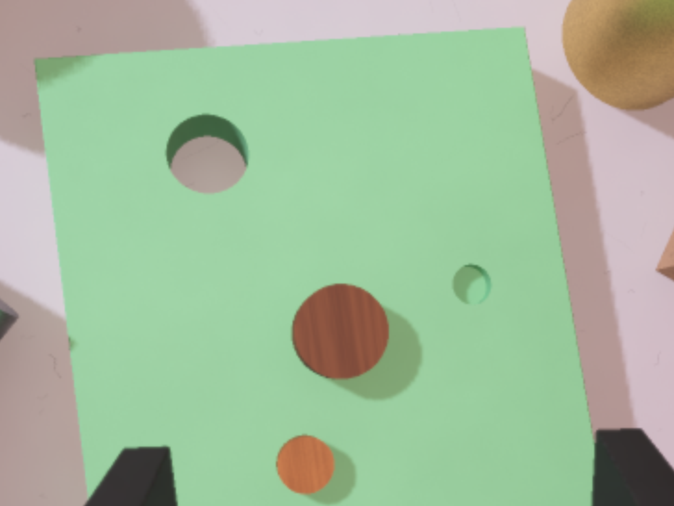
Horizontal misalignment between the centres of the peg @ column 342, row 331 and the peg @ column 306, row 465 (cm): 4
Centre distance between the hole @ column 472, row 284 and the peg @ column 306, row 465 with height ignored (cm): 8
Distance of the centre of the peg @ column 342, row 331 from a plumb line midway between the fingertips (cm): 3
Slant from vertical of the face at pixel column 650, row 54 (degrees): 2
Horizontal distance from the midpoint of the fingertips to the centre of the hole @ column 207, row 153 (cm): 9
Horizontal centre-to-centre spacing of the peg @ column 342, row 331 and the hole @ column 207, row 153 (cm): 7
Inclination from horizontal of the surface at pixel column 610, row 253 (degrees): 0
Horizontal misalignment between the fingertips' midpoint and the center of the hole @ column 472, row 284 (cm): 7
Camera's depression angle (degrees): 78
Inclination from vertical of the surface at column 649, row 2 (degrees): 2
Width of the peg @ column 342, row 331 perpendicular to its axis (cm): 3
